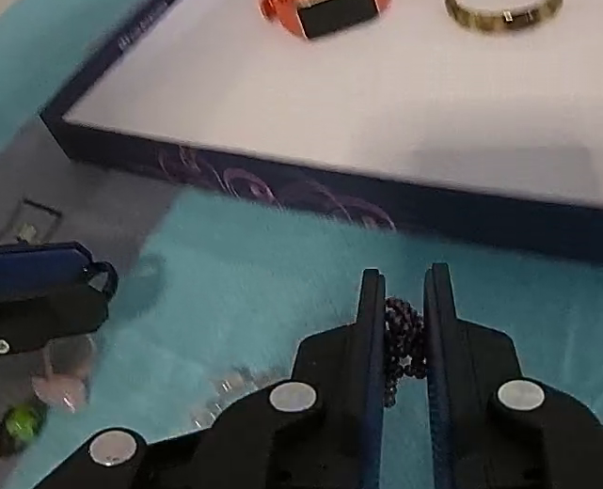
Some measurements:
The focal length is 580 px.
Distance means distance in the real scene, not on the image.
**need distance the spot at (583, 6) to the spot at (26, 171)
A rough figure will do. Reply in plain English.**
They're about 30 cm apart.

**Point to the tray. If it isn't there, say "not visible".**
(396, 215)

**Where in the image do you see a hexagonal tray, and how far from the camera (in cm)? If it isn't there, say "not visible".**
not visible

